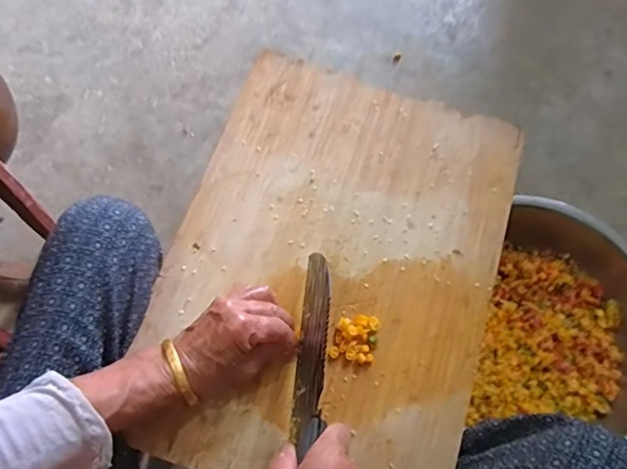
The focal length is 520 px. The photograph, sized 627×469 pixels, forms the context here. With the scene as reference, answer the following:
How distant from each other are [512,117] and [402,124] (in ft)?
1.565

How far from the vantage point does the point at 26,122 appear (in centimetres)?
92.7

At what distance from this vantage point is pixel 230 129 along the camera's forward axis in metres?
0.571

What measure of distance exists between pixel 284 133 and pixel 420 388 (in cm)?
30.0

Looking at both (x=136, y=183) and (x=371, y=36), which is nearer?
(x=136, y=183)

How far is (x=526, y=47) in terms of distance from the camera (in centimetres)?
106.2

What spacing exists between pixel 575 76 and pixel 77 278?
100.1 centimetres

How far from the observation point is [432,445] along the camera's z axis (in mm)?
461

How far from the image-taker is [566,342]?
2.545ft

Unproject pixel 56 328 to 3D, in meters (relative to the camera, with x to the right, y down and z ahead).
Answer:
(-0.206, 0.076, 0.403)

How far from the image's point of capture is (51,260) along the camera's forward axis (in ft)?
1.366

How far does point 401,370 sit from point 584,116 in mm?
753

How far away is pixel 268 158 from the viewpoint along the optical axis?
564 mm

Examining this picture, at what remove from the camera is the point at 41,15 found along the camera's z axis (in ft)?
3.404

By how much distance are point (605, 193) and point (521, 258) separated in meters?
0.249

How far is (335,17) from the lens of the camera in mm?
1060

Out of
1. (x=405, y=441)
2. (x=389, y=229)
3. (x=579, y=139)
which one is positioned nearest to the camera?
(x=405, y=441)

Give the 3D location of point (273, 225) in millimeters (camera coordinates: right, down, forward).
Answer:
(-42, -8, 532)

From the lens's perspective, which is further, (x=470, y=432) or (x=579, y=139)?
(x=579, y=139)

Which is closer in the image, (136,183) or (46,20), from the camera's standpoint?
(136,183)

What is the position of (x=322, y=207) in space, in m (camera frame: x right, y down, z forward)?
(0.008, -0.027, 0.546)

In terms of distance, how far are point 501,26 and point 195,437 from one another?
98.0 centimetres

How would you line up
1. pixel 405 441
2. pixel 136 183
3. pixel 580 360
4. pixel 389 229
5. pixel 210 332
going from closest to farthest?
pixel 210 332 < pixel 405 441 < pixel 389 229 < pixel 580 360 < pixel 136 183
